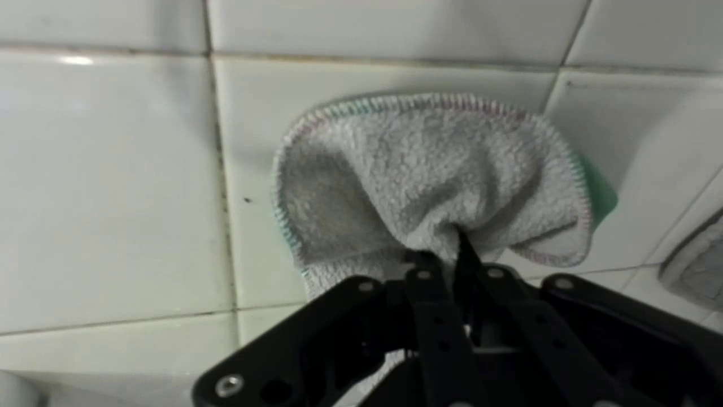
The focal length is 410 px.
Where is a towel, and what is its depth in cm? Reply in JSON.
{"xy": [441, 147], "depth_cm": 14.0}
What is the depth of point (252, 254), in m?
0.158
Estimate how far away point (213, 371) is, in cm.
8.9
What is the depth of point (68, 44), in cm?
10.1
